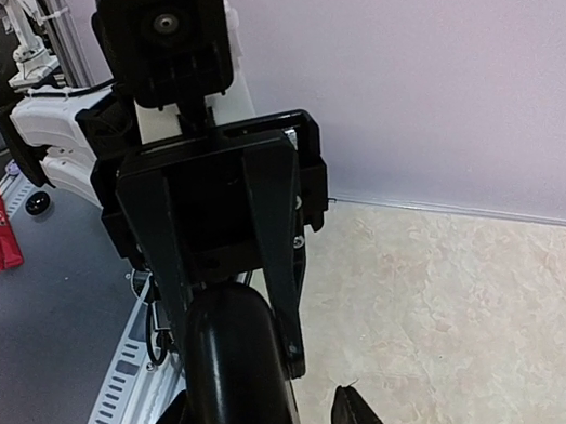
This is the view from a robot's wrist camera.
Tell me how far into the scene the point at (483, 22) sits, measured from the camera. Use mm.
346 mm

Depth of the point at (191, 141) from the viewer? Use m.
0.148 m

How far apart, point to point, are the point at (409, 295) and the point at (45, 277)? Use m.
0.502 m

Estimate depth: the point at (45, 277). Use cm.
45.9 cm

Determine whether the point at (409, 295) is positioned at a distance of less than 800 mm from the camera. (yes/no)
yes

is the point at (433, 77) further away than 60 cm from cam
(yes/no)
no

